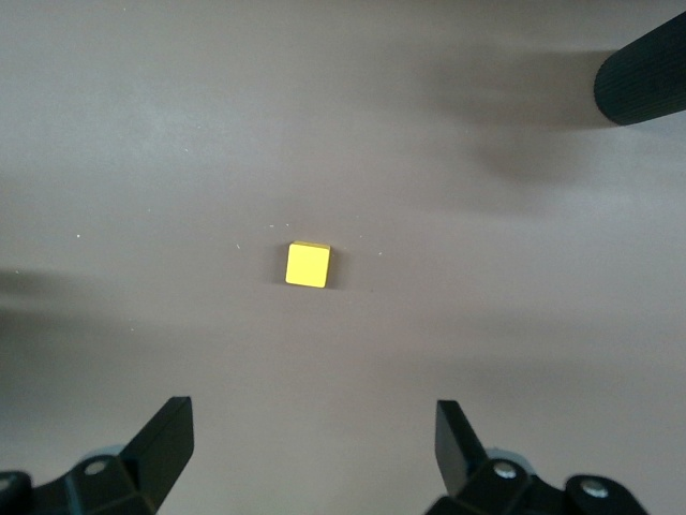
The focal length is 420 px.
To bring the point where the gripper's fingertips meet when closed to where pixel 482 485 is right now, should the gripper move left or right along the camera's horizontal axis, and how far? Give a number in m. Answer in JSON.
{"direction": "right", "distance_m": 0.044}

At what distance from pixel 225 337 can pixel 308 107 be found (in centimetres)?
33.1

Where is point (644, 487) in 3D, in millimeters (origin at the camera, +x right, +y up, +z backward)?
(442, -338, -609)

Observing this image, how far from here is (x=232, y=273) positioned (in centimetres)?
56.8

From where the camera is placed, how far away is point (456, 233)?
0.558 meters

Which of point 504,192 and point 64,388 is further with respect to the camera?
point 64,388

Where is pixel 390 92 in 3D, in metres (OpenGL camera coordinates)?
(0.058, 0.214, -0.533)

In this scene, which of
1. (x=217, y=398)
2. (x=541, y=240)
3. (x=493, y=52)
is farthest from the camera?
(x=217, y=398)

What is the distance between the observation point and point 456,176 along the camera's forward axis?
54.7cm

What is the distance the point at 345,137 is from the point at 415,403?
38.2 centimetres

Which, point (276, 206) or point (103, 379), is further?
point (103, 379)

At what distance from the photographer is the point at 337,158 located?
54.5cm

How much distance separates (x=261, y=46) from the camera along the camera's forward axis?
0.526 m

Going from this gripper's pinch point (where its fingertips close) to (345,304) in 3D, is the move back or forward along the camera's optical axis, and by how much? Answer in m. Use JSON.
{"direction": "forward", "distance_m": 0.409}

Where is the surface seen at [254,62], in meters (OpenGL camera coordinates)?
(-0.117, 0.252, -0.529)

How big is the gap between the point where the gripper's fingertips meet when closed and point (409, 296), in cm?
41.9

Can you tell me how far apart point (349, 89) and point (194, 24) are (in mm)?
214

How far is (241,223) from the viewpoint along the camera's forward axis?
558mm

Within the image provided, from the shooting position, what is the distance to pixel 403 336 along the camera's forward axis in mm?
578

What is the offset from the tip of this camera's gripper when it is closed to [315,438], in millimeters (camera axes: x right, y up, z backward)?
(-33, -201, -438)

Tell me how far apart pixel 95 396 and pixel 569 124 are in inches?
29.73

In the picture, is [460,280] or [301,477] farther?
[301,477]

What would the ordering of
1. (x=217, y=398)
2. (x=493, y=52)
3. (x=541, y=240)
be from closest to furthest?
(x=493, y=52) < (x=541, y=240) < (x=217, y=398)

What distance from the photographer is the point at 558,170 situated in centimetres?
54.5

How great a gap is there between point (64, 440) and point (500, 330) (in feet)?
2.136

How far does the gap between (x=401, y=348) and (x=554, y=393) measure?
231mm

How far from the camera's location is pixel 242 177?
550 millimetres
